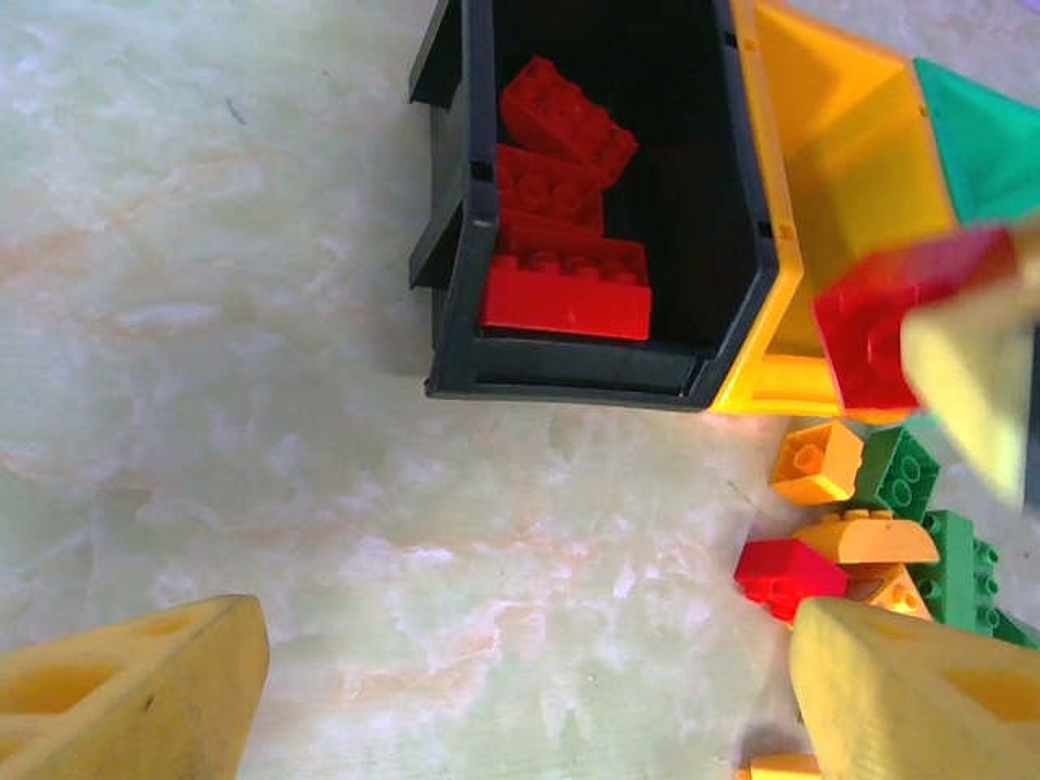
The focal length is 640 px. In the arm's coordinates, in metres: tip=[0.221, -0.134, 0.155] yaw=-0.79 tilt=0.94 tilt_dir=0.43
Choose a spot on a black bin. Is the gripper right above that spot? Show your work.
Black bin: at (463, 195)
Spot straight below the gripper: (350, 603)
Gap right in the picture ≈ 0.007 m
Gap up in the picture ≈ 0.116 m
Picture right, in the arm's axes = (cos(yaw), sin(yaw)) = (cos(-0.79), sin(-0.79)) = (0.704, -0.710)
Picture up, in the arm's axes = (-sin(yaw), cos(yaw)) = (0.710, 0.704)
Move = gap right · picture right + gap up · picture up = 0.007 · (0.704, -0.710) + 0.116 · (0.710, 0.704) = (0.087, 0.077) m
New position = tip + move = (0.221, -0.134) + (0.087, 0.077) = (0.308, -0.057) m
Length of the move = √(0.087² + 0.077²) = 0.116 m
Lined up (within 0.02 m)? 0.116 ≥ 0.02, so no
